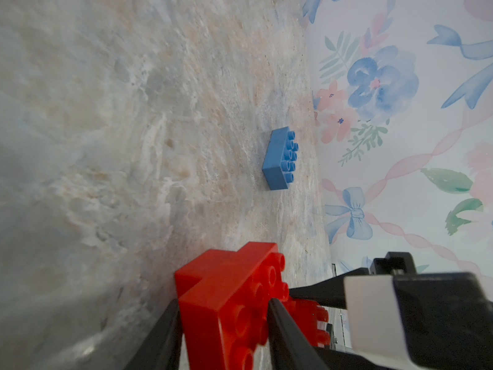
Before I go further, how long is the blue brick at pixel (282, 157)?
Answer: The longest measurement of the blue brick at pixel (282, 157) is around 2.7 inches.
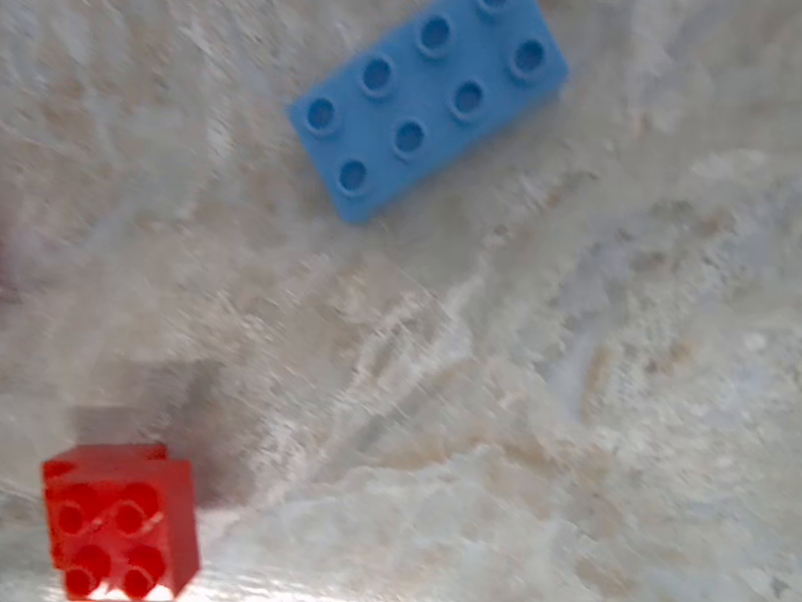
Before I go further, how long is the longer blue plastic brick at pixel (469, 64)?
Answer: The longest measurement of the longer blue plastic brick at pixel (469, 64) is around 2.5 inches.
